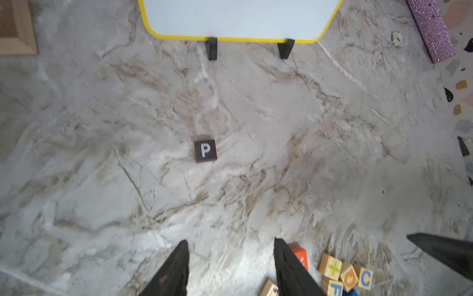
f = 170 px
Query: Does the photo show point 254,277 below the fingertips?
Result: Yes.
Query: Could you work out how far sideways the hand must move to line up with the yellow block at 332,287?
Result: Approximately 16.1cm right.
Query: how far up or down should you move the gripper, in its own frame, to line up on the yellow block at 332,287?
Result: You'd move 21.5cm down.
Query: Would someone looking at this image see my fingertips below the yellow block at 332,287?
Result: No.
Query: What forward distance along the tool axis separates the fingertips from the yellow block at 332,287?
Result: That'd be 8.7cm.
